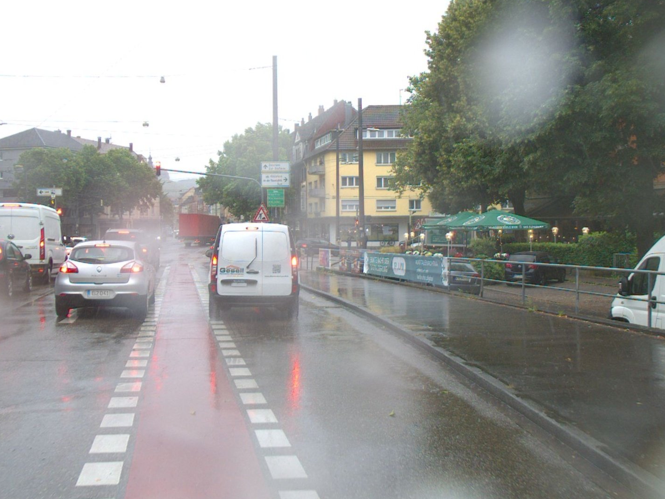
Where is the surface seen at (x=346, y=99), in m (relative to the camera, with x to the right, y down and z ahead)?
(0.83, -8.52, 45.00)

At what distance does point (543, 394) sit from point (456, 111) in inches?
1761

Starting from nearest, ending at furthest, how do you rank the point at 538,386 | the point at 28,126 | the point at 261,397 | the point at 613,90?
the point at 538,386 < the point at 261,397 < the point at 613,90 < the point at 28,126

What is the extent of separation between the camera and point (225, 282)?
13.7m

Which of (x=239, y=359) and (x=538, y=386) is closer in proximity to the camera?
(x=538, y=386)

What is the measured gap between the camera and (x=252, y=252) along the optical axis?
1377 centimetres

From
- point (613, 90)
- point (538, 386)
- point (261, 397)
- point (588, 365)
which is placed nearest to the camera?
point (538, 386)

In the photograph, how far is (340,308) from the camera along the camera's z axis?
54.6ft

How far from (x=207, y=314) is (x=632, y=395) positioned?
842 centimetres

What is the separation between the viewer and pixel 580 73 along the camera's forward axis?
22.2m

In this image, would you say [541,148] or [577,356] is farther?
[541,148]

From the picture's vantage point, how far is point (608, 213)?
26.4 metres

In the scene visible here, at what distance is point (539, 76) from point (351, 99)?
23803mm

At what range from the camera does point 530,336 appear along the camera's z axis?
10943mm

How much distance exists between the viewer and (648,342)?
33.4 feet

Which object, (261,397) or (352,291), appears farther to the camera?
(352,291)

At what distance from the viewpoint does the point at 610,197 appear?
25585 mm

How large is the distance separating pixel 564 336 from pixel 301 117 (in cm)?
3576

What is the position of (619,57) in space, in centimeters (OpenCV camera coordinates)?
(849, -542, 2248)

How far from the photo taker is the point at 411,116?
223ft

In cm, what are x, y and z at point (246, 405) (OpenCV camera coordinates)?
(-156, 266, 1356)

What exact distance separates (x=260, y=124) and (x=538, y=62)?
2456 centimetres

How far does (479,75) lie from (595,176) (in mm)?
5695
